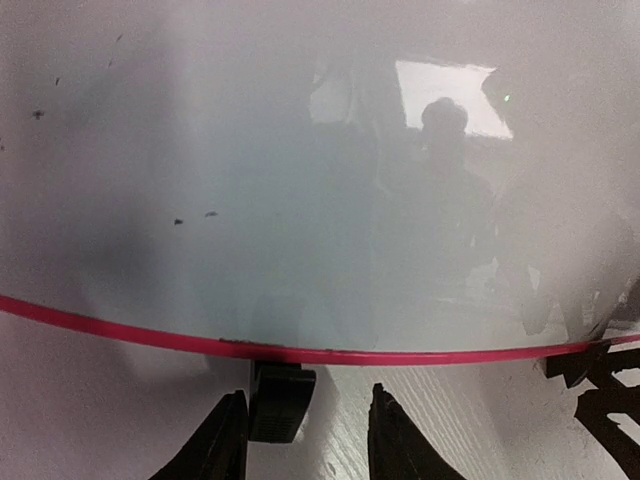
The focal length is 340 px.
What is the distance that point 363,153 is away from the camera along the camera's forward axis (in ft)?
0.204

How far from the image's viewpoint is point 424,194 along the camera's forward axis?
69 mm

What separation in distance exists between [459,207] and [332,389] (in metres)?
0.079

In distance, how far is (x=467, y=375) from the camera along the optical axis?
133 millimetres

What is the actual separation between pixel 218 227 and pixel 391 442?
65 millimetres

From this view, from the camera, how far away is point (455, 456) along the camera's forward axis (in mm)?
119

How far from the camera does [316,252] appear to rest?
7.3 cm

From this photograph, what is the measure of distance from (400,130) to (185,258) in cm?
5.0

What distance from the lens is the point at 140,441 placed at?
0.089m

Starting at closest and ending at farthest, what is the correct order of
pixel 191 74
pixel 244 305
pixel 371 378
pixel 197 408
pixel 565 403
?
pixel 191 74 → pixel 244 305 → pixel 197 408 → pixel 371 378 → pixel 565 403

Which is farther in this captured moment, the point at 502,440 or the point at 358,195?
the point at 502,440

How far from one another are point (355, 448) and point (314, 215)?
0.311 ft

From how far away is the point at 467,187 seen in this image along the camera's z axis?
2.75 inches

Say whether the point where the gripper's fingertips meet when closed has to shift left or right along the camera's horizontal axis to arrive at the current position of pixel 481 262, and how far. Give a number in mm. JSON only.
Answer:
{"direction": "right", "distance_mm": 45}

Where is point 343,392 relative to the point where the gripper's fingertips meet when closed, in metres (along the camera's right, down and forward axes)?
(0.011, 0.006, 0.022)

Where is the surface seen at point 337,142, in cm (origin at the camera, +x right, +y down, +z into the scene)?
(0.5, -1.7, 6.0)

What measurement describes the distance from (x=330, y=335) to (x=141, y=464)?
0.079 meters

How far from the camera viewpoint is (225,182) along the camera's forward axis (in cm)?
6.1

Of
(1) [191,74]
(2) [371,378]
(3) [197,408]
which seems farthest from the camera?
(2) [371,378]

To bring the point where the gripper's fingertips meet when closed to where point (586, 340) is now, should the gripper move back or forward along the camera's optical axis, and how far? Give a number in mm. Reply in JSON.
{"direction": "forward", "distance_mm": 34}

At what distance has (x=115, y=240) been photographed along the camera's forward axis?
6.4 cm

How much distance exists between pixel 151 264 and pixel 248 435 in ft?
0.178

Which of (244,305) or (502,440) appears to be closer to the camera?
(244,305)

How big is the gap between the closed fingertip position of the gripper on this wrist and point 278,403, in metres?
0.023

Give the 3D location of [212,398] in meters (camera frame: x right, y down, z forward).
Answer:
(-0.033, 0.055, 0.101)

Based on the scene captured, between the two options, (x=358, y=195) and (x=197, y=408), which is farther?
(x=197, y=408)

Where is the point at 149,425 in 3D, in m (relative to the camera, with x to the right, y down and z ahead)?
(-0.053, 0.063, 0.092)
